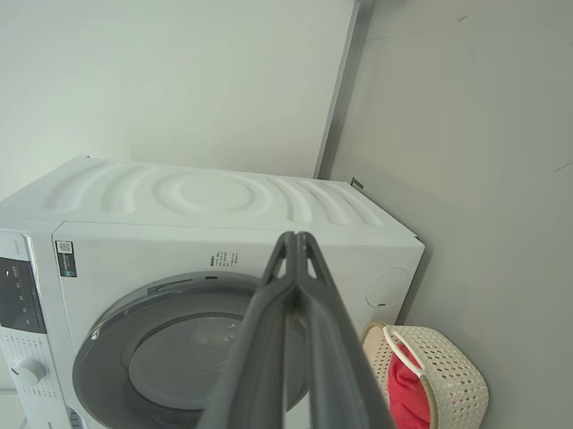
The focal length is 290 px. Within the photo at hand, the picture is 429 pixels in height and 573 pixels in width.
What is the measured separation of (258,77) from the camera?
0.70 m

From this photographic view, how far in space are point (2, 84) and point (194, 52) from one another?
42.1 cm

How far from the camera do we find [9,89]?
0.61 meters

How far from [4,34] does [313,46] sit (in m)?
0.66

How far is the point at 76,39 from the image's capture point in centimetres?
60.1

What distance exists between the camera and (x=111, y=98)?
66.4 cm

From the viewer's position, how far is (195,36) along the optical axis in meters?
0.64

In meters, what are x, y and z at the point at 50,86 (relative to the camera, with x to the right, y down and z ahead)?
(-0.523, -0.284, 0.627)

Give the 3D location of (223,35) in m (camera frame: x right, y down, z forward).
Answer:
(-0.142, -0.402, 0.650)

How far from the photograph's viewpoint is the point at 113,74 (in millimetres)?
649

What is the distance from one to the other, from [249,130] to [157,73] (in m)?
0.24

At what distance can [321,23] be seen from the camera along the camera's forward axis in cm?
69.5

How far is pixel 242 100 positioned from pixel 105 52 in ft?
1.02

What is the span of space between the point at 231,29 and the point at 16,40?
44.7 centimetres

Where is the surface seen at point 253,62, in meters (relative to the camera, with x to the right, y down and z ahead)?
(-0.077, -0.357, 0.686)

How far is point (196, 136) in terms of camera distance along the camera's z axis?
2.383ft

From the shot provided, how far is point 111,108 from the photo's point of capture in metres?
0.67

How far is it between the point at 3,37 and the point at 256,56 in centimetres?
52.6
